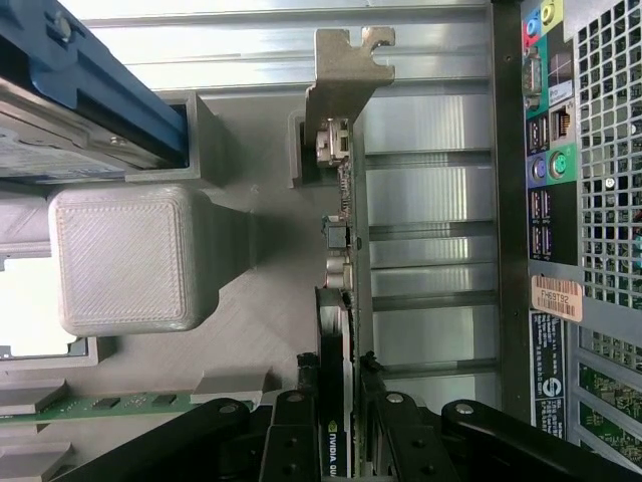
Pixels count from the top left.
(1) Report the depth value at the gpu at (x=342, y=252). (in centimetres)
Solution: about 14.2 centimetres
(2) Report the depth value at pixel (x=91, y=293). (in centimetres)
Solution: about 7.4 centimetres
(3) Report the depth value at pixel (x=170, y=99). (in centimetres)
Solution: about 16.8 centimetres
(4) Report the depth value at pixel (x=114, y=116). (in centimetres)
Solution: about 11.4 centimetres
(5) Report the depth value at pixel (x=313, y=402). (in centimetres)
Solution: about 10.3 centimetres
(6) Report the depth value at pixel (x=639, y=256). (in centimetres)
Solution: about 13.9 centimetres
